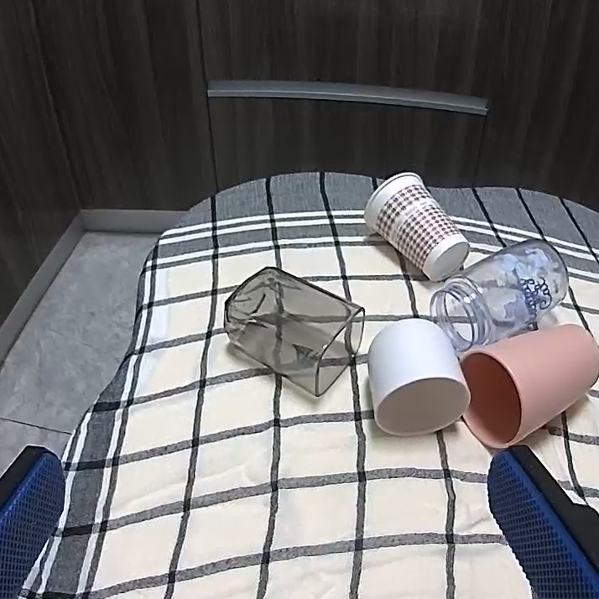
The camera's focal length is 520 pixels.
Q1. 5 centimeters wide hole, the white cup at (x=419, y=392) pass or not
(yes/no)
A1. No

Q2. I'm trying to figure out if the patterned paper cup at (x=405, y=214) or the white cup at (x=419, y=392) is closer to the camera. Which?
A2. The white cup

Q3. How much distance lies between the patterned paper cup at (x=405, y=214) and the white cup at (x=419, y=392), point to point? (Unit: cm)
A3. About 20.4 centimeters

